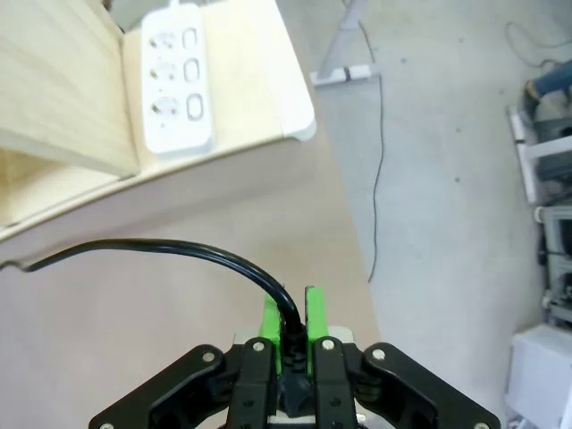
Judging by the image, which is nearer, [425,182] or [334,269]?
[334,269]

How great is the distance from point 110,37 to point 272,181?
27.2 cm

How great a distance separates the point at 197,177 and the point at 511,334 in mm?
1796

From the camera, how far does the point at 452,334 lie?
1.358 metres

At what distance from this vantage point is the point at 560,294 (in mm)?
1246

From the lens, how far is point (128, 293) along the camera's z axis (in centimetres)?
38.8

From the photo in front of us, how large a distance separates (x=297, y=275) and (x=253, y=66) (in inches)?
10.17

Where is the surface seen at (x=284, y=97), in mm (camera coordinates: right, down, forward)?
(-2, -139, 345)

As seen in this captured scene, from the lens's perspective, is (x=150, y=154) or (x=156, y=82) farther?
(x=150, y=154)

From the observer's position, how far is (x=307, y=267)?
0.404 m

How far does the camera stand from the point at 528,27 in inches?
56.20

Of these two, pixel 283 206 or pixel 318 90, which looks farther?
pixel 318 90

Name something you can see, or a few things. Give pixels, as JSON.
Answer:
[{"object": "cable", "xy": [178, 248]}]

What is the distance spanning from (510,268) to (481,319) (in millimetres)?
307

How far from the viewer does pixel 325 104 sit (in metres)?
1.315

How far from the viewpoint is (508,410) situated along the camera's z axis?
1.404 m

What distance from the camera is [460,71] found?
1.361m

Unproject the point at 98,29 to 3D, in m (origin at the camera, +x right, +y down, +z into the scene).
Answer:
(-0.201, -0.207, 0.262)
